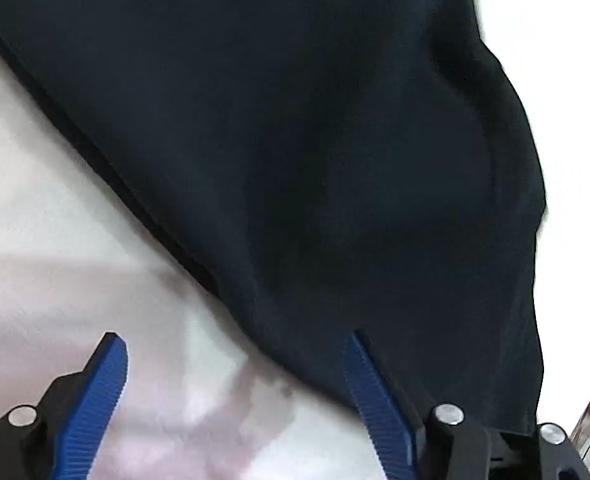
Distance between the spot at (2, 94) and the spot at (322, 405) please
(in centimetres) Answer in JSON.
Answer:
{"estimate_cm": 19.4}
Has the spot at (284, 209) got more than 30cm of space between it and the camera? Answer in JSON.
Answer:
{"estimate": false}
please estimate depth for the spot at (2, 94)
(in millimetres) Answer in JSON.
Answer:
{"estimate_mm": 97}
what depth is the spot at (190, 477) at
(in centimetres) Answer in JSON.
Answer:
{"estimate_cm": 14.9}
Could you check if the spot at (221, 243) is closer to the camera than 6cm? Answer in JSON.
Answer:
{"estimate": false}
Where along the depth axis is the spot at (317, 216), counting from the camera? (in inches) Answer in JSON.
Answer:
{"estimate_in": 6.2}
